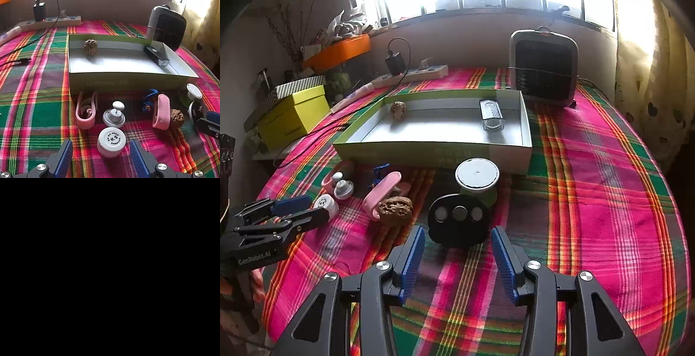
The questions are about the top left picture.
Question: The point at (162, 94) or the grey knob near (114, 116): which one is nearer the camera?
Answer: the grey knob near (114, 116)

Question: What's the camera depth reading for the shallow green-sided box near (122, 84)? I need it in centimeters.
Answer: 18cm

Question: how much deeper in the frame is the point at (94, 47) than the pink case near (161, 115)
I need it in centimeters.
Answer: 9cm

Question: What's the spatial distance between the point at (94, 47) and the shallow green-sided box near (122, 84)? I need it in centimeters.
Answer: 11cm

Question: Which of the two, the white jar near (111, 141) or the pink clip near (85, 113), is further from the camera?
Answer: the pink clip

